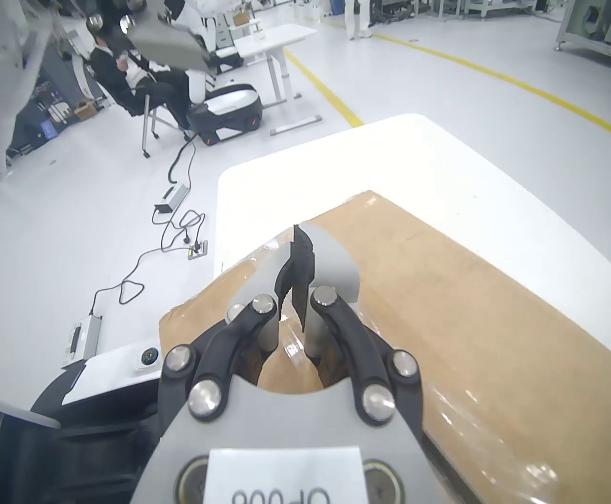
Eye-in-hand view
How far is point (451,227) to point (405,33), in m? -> 4.169 m
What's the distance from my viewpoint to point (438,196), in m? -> 0.415 m
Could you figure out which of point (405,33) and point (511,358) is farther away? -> Point (405,33)
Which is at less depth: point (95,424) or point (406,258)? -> Point (406,258)
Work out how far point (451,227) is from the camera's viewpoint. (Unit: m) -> 0.367 m
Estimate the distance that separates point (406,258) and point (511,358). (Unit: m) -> 0.087 m
